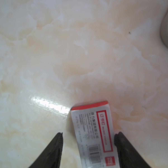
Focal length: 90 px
How would you describe where the red label located at column 105, row 131 is, relative to the fingers, on all three gripper axes? 1.8 cm to the right, 0.5 cm up and 0.3 cm forward from the fingertips.
